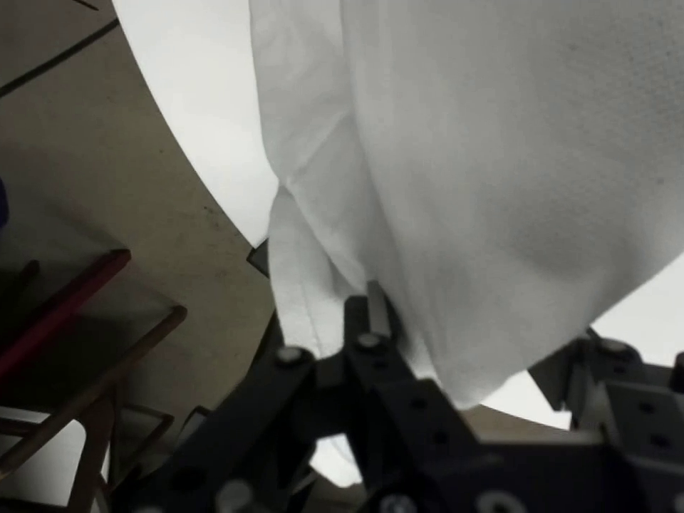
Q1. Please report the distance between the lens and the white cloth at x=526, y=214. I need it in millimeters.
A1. 114 mm

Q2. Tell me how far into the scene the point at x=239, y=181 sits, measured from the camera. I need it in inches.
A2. 17.4 in

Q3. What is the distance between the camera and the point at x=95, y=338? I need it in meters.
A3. 1.804 m

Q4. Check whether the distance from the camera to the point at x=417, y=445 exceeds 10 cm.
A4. nope

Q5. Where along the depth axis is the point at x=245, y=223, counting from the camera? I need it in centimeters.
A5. 46.3 cm

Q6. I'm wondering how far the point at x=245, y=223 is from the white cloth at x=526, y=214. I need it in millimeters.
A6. 371 mm

